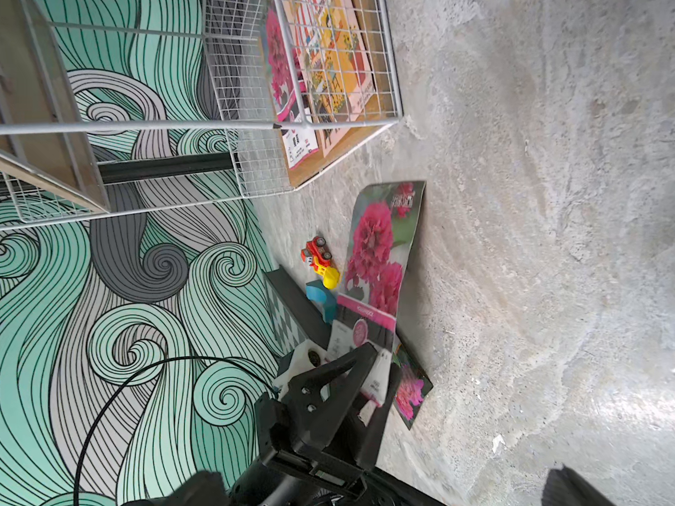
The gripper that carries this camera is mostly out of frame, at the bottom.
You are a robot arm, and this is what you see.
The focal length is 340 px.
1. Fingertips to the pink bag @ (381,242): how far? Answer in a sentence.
The separation between the fingertips and the pink bag @ (381,242) measures 0.234 metres.
